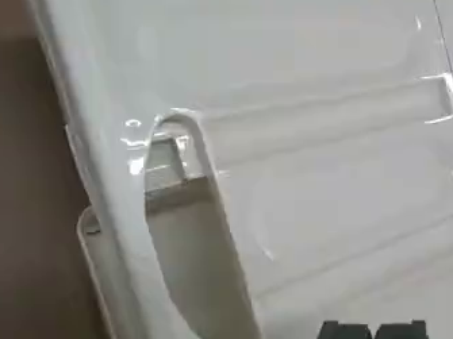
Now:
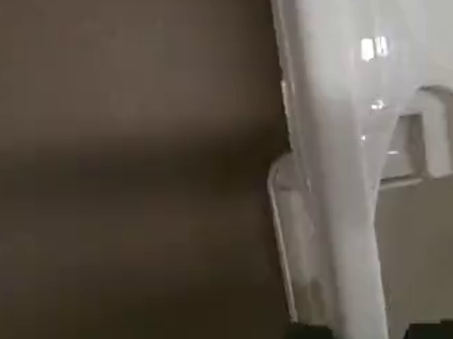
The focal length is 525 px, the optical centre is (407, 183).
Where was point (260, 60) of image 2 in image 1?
[58, 134]
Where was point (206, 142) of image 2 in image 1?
[13, 205]
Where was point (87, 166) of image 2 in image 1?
out of view
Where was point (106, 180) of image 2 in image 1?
out of view
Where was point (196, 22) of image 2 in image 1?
out of view
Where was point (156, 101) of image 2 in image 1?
out of view
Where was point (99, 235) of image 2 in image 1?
out of view
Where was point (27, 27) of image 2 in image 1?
out of view
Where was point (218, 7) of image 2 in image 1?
[14, 95]
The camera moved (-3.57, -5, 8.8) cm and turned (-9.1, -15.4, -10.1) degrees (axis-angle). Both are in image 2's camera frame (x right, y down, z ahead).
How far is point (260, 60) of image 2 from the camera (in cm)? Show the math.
Match in image 1: (58, 134)
Lens distortion: small
Corrected for the turn = (58, 134) rotated by (9.1, 15.4, 10.1) degrees = (245, 15)
Shift in y = 15 - 60 = -45 px
Pixels from centre = 15 - 183 = -168 px
Depth = (focal length · move down - pixels from centre · move ahead) / shift = (525 · (-5) - (-168) · 8.8) / (-45) = (-2625 - (-1478.4)) / (-45) = -1146.6 / (-45) = 25.5 cm
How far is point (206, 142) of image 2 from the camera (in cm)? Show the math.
Match in image 1: (13, 205)
Lens distortion: too large to triangulate
Depth by eye ≈ 24.5 cm
